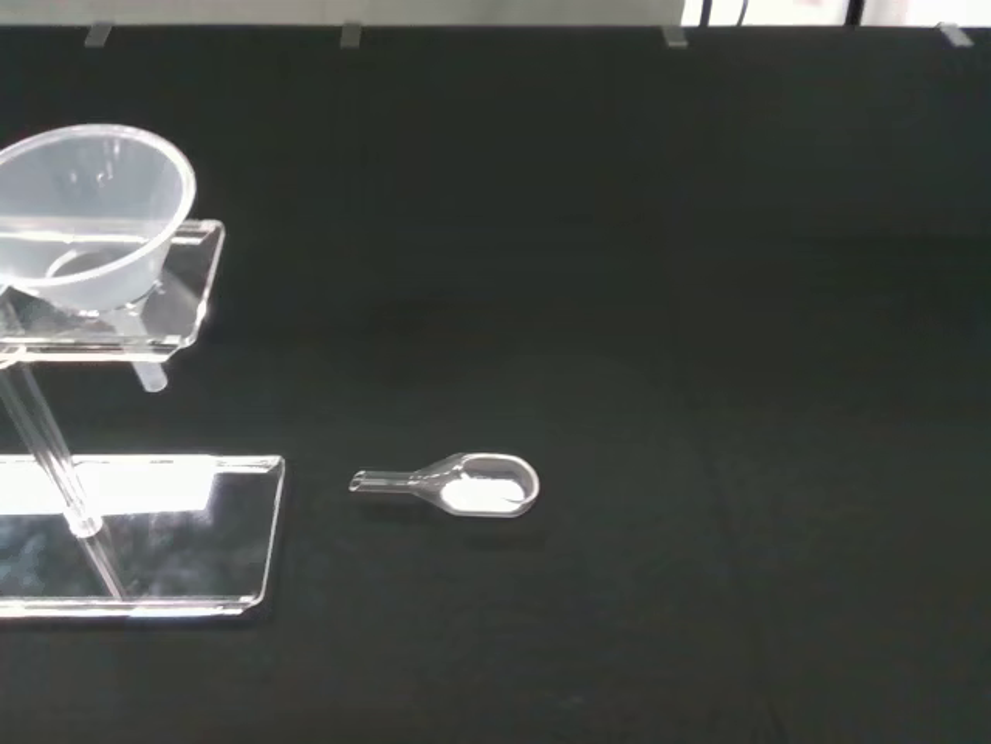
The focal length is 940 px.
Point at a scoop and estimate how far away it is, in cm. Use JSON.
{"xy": [463, 485], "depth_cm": 54.0}
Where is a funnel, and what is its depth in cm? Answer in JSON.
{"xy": [92, 210], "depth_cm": 38.2}
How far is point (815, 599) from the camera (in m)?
0.508
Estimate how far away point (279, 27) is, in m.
0.915
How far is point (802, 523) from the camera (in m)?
0.541
